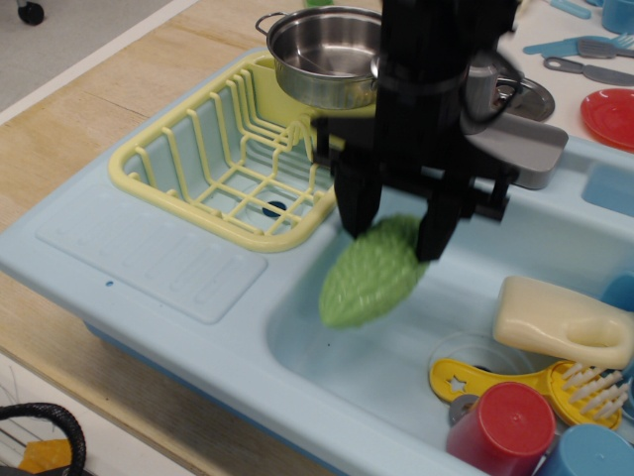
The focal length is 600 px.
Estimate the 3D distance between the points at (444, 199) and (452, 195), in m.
0.004
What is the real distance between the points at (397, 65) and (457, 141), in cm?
5.6
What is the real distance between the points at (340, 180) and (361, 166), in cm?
1.3
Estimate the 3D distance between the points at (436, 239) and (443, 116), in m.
0.064
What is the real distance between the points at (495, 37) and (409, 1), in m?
0.041
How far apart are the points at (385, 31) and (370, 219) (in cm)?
12.1
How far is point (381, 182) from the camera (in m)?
0.305
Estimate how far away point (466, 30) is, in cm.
22.4
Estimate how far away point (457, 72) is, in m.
0.245
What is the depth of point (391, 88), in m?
0.246
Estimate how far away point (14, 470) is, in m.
0.267
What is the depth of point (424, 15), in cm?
22.5
